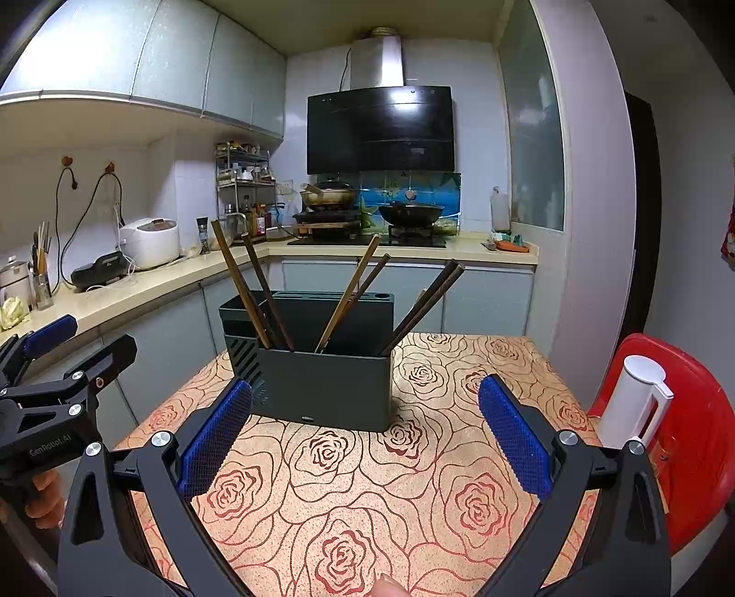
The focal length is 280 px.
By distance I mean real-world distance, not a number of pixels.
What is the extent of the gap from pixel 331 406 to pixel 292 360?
75mm

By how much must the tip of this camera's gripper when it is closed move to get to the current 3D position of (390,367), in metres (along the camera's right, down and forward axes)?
(0.027, 0.037, 0.180)

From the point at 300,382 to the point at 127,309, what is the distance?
0.607 meters

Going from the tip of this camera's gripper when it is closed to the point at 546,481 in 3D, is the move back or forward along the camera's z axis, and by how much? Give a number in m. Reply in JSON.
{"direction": "back", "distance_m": 0.081}

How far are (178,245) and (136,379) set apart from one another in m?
0.678

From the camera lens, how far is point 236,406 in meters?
0.090

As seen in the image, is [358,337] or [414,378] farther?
[414,378]

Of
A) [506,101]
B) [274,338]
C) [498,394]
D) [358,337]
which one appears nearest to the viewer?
[498,394]

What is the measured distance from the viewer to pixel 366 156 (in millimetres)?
1430

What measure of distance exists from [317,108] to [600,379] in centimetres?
197.5

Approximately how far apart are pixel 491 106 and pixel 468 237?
848mm

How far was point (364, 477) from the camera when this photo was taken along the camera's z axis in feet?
0.873

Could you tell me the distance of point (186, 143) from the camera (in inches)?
40.79

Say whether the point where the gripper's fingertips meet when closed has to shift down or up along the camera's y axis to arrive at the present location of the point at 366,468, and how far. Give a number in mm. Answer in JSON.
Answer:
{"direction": "down", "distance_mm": 151}

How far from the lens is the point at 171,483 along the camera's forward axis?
0.148 feet

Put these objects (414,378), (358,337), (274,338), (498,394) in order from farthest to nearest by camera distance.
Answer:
(414,378) > (358,337) > (274,338) > (498,394)

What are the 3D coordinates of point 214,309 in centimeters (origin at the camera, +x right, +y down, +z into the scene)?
(-55.6, 3.1, 94.1)

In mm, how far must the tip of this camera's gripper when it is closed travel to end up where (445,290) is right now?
147

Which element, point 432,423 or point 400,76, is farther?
point 400,76

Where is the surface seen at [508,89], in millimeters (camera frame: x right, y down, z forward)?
(816, -1207, 1116)

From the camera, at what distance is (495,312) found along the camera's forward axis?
1105mm

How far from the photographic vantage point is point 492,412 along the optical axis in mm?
89

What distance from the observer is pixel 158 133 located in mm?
919

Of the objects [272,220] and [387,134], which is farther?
[272,220]

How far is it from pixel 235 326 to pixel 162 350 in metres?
0.608

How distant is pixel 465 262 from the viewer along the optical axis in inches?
42.28

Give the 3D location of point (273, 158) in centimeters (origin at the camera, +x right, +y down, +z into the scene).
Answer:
(-61.4, -96.0, 165.5)
